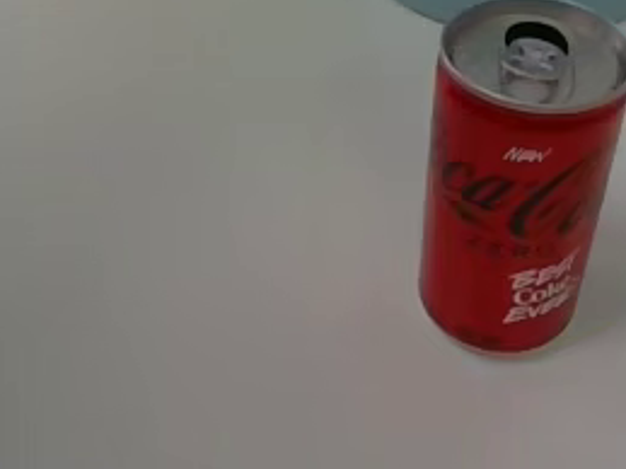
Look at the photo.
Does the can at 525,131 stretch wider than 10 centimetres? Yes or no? no
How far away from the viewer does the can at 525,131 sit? 24.1 centimetres.
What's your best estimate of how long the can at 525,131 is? Roughly 10.9 centimetres at its longest.
